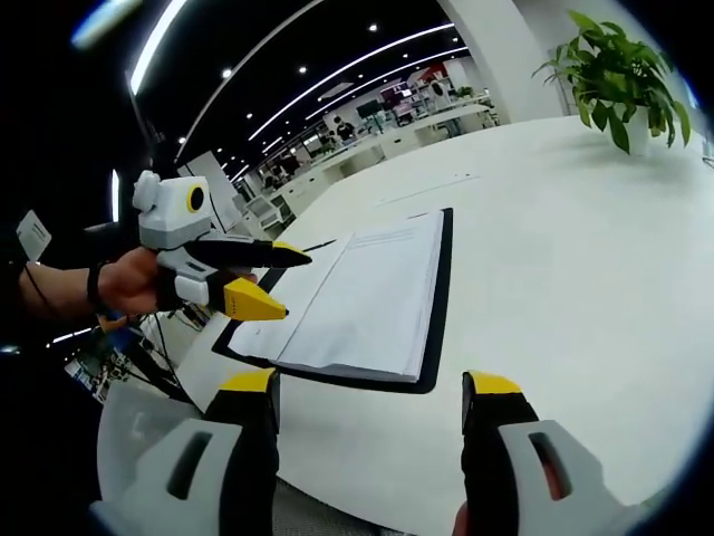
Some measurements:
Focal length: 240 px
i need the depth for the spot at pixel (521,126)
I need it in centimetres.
65.2 cm

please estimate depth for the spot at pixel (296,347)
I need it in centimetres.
28.3 cm

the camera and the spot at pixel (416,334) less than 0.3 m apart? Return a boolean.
True

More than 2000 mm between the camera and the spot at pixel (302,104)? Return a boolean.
True

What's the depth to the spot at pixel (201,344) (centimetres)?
48.3 cm

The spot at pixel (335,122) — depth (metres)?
4.849 m

